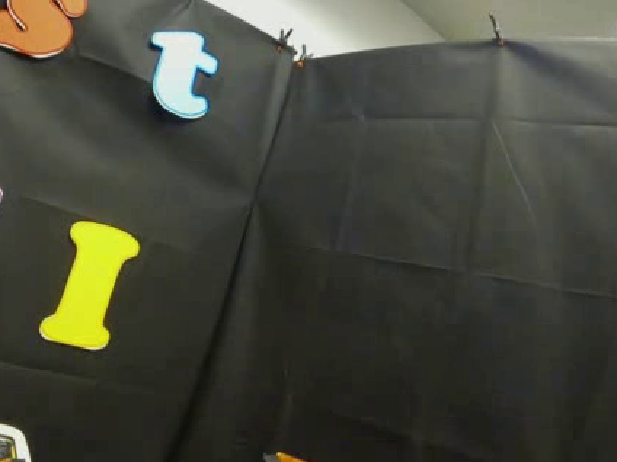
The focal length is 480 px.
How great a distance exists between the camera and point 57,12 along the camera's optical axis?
927mm

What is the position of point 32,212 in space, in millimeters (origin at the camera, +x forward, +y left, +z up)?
(862, 574, 50)

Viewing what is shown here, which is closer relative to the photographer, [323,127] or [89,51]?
[89,51]

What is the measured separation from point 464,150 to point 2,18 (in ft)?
3.657

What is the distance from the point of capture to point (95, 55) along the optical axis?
0.986 meters

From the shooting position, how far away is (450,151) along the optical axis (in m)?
1.015

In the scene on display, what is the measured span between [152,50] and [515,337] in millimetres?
1115

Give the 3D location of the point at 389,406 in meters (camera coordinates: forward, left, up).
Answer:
(0.862, -0.181, -0.377)

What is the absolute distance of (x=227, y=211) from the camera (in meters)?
1.210

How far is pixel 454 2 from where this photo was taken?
7.618ft

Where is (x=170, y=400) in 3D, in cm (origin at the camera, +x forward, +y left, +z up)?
(108.0, 32.6, -49.0)

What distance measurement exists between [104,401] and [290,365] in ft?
1.474

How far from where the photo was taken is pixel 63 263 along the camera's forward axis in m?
0.902

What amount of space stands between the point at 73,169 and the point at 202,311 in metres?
0.511

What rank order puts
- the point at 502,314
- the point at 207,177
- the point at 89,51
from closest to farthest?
the point at 502,314 → the point at 89,51 → the point at 207,177

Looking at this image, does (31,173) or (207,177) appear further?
(207,177)

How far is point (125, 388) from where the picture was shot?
3.266 feet

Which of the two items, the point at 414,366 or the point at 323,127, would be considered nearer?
the point at 414,366

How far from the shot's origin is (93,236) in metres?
0.952

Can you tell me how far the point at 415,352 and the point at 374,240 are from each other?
0.290 meters

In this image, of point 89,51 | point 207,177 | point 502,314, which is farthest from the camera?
point 207,177

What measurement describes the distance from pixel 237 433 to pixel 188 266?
48.0 centimetres

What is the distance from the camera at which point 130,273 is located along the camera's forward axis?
1009 mm
